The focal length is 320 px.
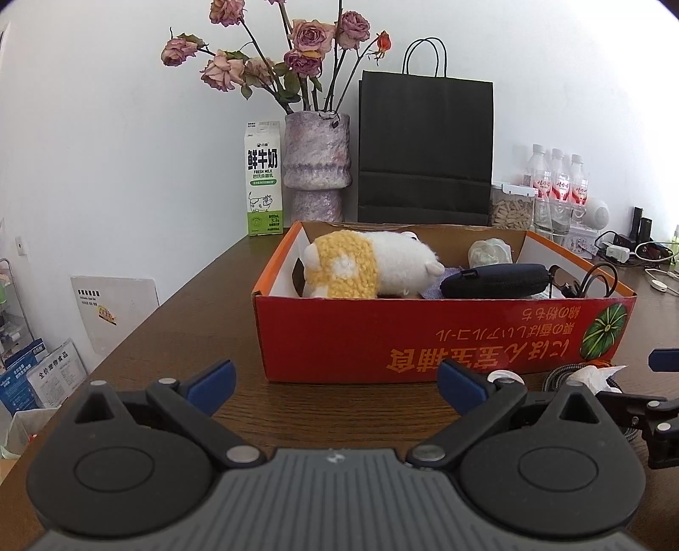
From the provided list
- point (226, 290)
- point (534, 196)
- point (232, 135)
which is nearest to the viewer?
point (226, 290)

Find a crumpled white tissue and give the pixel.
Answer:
[594,375]

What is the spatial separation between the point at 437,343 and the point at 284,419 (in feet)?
0.371

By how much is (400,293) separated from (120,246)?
865mm

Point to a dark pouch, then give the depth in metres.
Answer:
[495,280], 0.233 metres

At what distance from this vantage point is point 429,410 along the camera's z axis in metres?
0.196

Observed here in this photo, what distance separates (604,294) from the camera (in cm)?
23.4

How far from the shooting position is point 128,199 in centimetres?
72.0

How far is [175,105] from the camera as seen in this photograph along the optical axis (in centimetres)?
61.8

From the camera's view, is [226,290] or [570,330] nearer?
[570,330]

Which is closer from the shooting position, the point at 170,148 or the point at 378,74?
the point at 378,74

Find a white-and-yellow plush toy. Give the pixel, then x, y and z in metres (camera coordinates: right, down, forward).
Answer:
[369, 265], at (0.026, -0.015, 0.252)

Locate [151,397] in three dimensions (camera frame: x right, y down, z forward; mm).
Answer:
(-55, 34, 79)

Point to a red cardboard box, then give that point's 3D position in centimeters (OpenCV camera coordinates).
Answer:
(425, 335), at (5.7, 3.4, 20.0)

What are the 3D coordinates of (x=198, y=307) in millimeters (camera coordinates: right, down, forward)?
(-157, 27, 337)

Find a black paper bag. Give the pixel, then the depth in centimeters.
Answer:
(425, 148), 53.0 centimeters

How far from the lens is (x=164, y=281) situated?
80.5cm

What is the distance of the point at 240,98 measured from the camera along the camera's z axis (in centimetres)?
60.9

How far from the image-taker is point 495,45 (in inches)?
19.77

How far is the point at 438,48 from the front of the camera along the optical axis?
1.721ft

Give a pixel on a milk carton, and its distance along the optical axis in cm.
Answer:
(263, 182), 59.0 cm

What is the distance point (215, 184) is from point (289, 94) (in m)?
0.298

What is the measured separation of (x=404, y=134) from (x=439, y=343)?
454mm
